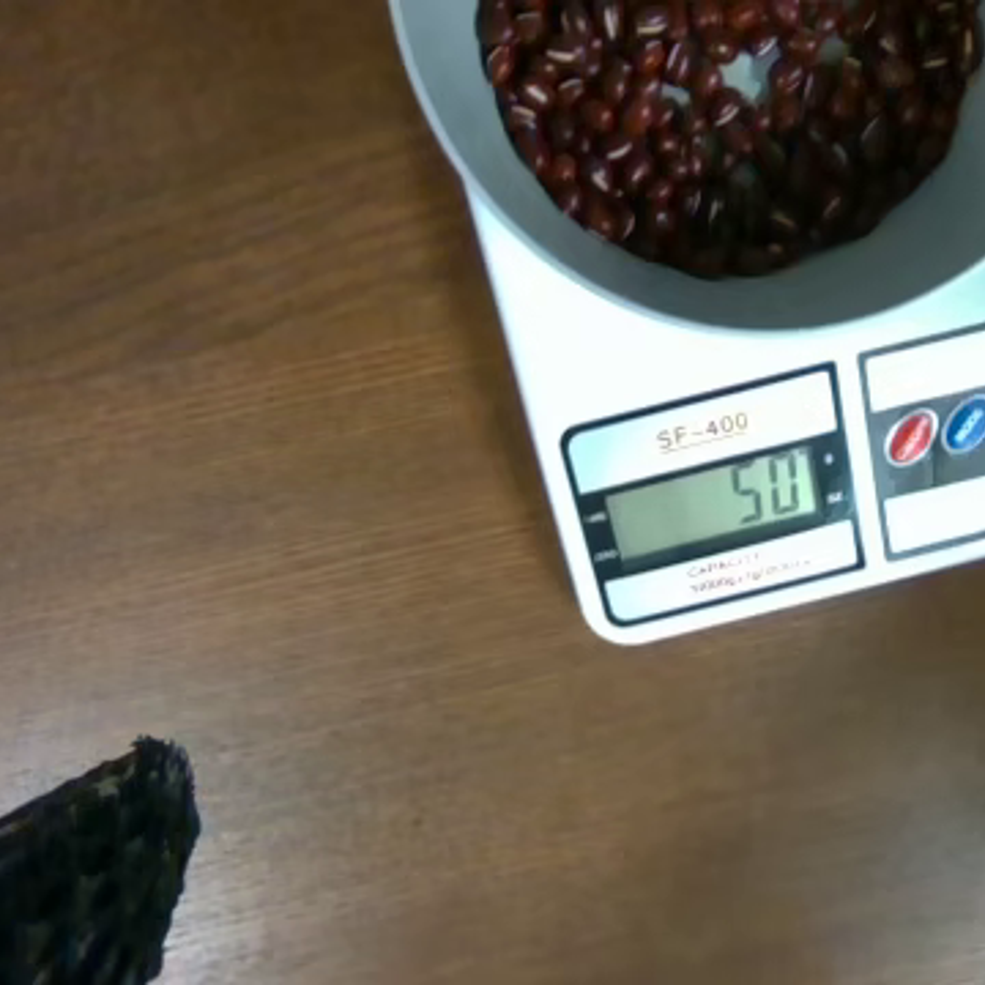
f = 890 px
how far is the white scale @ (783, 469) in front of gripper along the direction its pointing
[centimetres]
approx. 13.0 centimetres
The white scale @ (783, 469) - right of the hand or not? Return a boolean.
true
